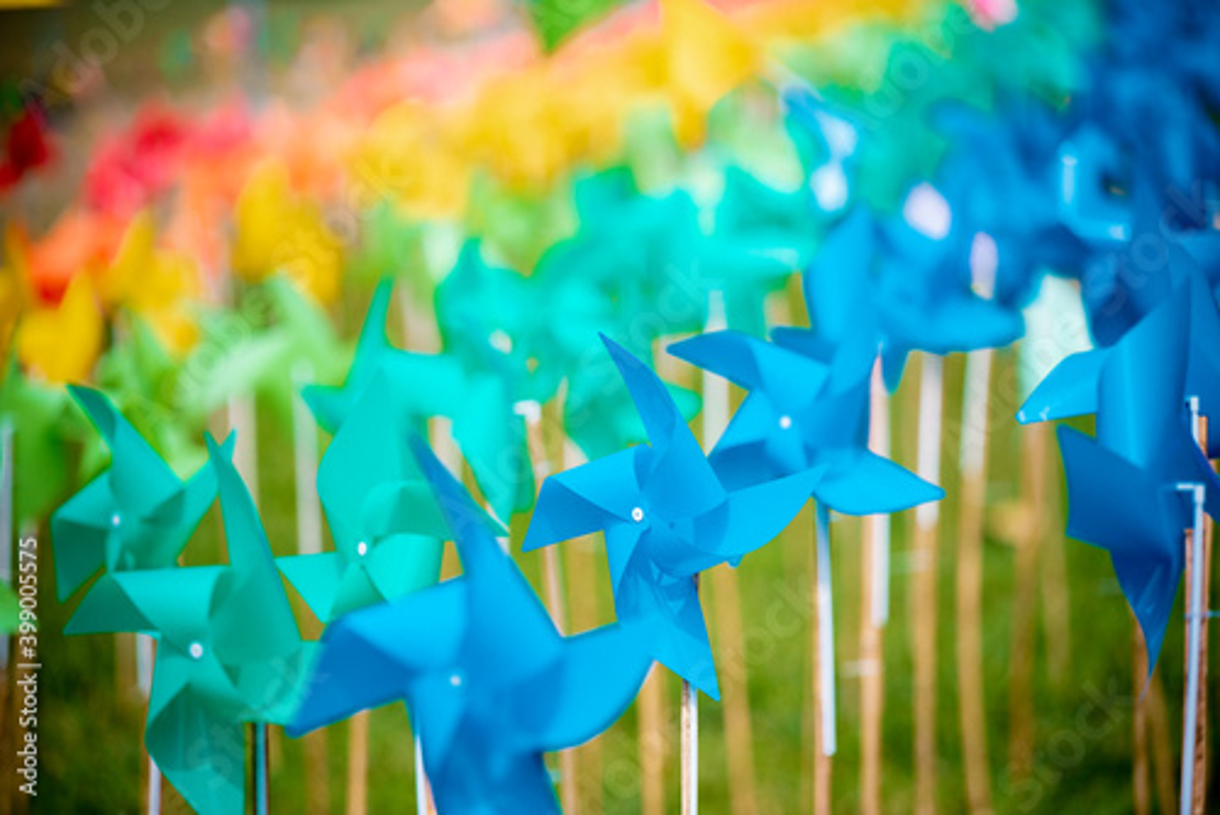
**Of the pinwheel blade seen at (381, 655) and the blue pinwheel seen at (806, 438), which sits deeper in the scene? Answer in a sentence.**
The blue pinwheel is more distant.

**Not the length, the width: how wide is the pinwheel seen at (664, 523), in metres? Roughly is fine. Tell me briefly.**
0.2 meters, roughly.

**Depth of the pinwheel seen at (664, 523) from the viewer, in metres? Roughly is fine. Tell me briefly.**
Around 1.2 meters.

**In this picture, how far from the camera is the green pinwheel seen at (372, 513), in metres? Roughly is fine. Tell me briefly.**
Somewhere near 1.3 meters.

